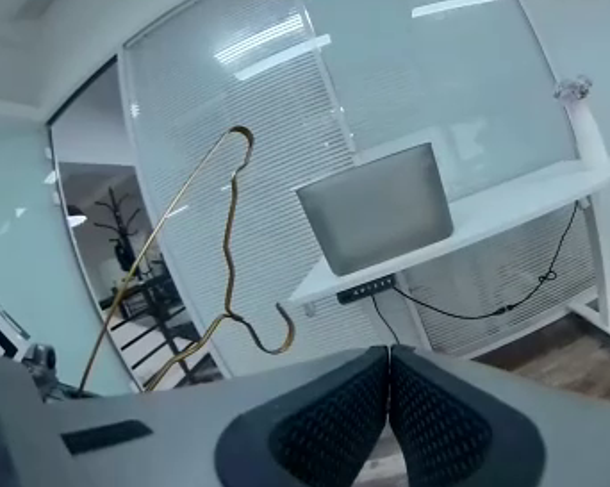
- Give the depth of the point at [318, 412] relative to the camera. A rough figure will do. Don't use digits.
- eight centimetres
- Give me the depth of the point at [555, 273]. A rough figure will do. Don't use digits.
- ninety-six centimetres
- Does the gap between the lens and the point at [518, 100] exceed 41 centimetres? (yes/no)
- yes
- Which lies at a shorter distance from the camera: the point at [432, 311] or the point at [400, 57]?
- the point at [400, 57]
- For this image, determine the depth of the point at [334, 168]. A rough figure will do. Don't use digits.
- one hundred sixteen centimetres
- Measure how far the point at [334, 168] and the point at [555, 273] are from each other. A rough figure will do. Don't use digits.
- one hundred twenty-three centimetres
